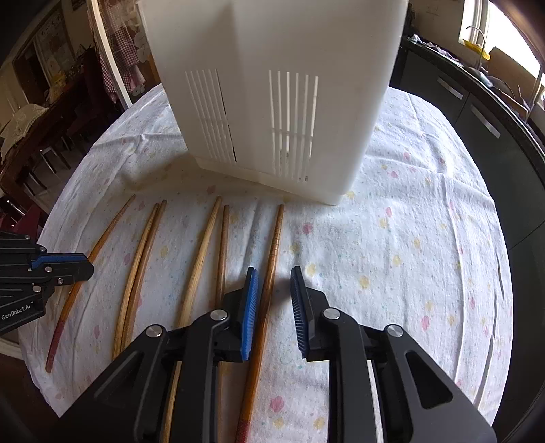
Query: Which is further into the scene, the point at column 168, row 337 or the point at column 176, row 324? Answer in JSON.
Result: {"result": "point at column 176, row 324"}
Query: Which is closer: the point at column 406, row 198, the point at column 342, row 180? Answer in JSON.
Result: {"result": "point at column 342, row 180"}
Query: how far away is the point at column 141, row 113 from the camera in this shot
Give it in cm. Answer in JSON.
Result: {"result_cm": 26}
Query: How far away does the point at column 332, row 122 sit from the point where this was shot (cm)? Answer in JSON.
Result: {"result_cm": 9}
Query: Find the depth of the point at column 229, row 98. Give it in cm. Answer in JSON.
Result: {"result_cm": 10}
